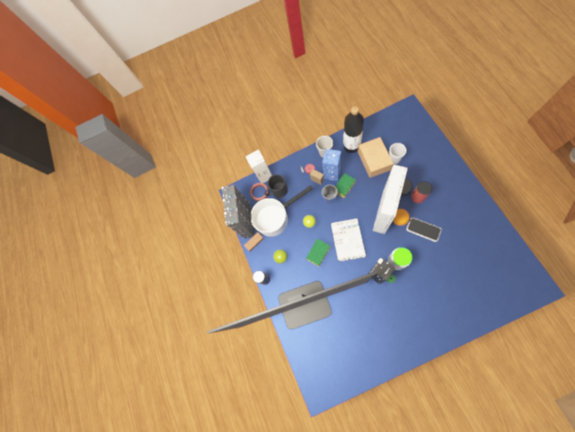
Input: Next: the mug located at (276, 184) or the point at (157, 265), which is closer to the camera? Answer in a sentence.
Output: In the depth comparison of the mug located at (276, 184) and the point at (157, 265), the closer one is the mug located at (276, 184).
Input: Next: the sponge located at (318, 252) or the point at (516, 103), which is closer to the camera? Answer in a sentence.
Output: In the depth comparison of the sponge located at (318, 252) and the point at (516, 103), the closer one is the sponge located at (318, 252).
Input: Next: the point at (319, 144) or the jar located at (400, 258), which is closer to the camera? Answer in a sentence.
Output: In the depth comparison of the point at (319, 144) and the jar located at (400, 258), the closer one is the jar located at (400, 258).
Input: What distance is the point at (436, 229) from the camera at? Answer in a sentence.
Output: Seen from the camera, the point at (436, 229) lies at a depth of 1.43 metres.
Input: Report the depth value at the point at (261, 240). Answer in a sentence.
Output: The scene depth at the point at (261, 240) is 1.55 metres.
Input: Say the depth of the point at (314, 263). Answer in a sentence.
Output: The range from the camera to the point at (314, 263) is 1.45 metres.
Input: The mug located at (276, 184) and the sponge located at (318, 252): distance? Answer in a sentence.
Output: The distance separating the mug located at (276, 184) and the sponge located at (318, 252) is roughly 0.43 metres.
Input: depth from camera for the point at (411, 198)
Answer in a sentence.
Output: The photo places the point at (411, 198) at a depth of 1.49 metres.
